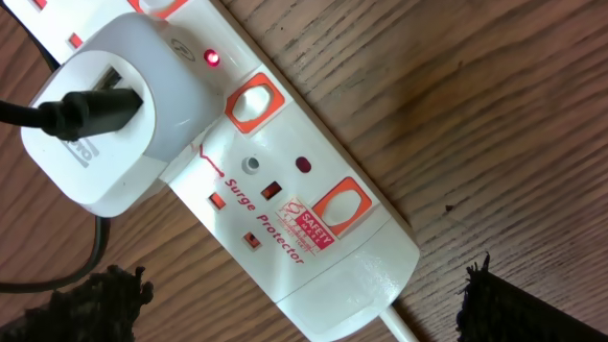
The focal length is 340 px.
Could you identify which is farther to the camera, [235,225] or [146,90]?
[235,225]

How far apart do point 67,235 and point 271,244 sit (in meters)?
0.13

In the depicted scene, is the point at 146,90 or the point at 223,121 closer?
the point at 146,90

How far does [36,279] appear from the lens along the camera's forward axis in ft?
0.69

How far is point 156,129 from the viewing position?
0.341 ft

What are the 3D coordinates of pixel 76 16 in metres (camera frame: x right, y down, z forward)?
(-0.091, -0.062, 0.134)

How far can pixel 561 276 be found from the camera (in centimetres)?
15.4

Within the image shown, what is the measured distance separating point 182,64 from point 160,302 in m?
0.15

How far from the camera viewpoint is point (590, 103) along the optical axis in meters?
0.13

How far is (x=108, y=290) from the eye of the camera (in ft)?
0.27

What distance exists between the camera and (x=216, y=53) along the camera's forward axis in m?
0.13

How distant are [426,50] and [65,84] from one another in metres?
0.13

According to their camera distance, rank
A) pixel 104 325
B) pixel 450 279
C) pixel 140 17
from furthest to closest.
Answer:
pixel 450 279
pixel 140 17
pixel 104 325

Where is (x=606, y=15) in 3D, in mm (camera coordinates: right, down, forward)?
(114, -59, 126)

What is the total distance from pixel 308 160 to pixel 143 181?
61 mm

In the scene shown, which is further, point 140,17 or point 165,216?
point 165,216

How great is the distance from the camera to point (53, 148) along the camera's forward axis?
112 mm

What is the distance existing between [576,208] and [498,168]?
0.04 m

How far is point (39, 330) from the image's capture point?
0.06 meters

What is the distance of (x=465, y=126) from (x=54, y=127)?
0.14 m

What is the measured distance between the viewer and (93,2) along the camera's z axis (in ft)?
0.43

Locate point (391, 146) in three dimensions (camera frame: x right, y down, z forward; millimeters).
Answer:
(39, -11, 152)

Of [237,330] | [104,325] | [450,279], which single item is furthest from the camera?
[237,330]
